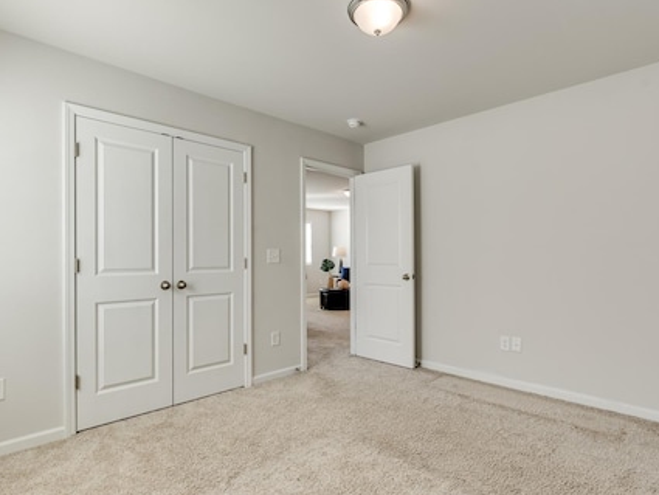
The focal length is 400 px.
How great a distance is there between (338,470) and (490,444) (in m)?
0.95

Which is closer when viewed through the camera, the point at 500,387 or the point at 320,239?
the point at 500,387

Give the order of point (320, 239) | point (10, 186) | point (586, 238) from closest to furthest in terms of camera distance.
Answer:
point (10, 186)
point (586, 238)
point (320, 239)

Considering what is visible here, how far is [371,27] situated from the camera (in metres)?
2.06

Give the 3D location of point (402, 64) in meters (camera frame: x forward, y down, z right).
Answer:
(2.69, -1.21, 0.49)

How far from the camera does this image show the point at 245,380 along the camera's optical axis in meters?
3.42

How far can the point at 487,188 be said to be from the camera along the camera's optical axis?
11.5ft

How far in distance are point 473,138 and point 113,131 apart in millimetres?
2873

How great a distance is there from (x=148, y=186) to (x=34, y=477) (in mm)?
1830

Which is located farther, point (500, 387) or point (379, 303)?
point (379, 303)

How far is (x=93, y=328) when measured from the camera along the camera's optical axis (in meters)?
2.67

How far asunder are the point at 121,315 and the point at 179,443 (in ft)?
3.12

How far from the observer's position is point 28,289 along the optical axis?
242 cm

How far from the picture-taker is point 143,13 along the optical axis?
2.22 m

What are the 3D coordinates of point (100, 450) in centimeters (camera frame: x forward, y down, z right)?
(234, 118, -132)

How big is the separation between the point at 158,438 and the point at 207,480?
65 centimetres

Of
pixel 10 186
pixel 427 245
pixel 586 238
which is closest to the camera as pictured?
pixel 10 186

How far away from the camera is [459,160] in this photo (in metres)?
3.71

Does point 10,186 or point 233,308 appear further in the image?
point 233,308

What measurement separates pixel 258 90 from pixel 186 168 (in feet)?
2.65

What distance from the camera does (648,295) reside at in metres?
2.60

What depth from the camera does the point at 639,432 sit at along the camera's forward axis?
7.82 feet

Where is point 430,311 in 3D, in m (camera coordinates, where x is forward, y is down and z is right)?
(3.92, 0.64, 1.01)
